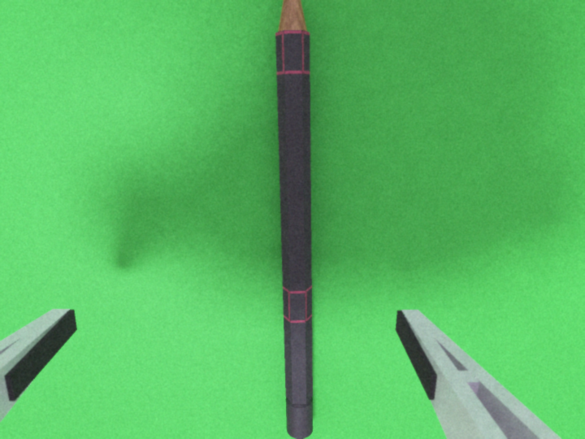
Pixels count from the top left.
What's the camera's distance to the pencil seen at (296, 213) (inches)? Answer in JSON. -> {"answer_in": 4.4}
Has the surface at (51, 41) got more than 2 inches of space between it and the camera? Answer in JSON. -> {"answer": true}
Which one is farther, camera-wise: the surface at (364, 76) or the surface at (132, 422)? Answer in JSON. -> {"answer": "surface at (132, 422)"}
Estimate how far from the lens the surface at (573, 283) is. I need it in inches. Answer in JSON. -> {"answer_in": 4.9}
